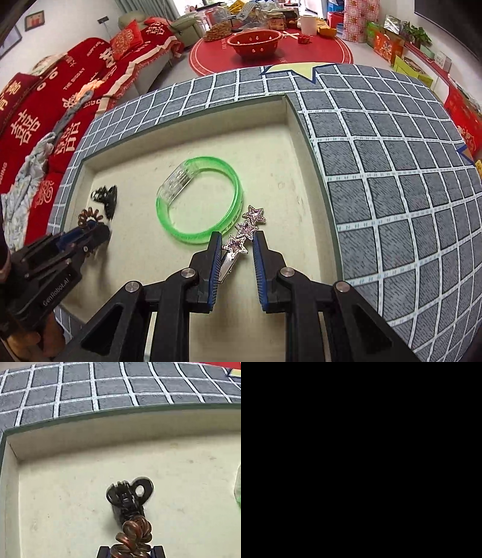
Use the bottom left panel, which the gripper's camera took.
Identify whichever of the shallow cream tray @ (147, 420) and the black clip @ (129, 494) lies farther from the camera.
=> the shallow cream tray
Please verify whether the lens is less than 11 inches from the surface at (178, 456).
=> yes
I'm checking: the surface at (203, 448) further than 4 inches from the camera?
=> yes
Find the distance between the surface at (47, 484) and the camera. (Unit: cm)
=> about 15.8 centimeters
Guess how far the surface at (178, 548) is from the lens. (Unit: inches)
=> about 5.1 inches
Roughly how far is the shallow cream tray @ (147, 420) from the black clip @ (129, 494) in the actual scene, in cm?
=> about 7.1 centimeters
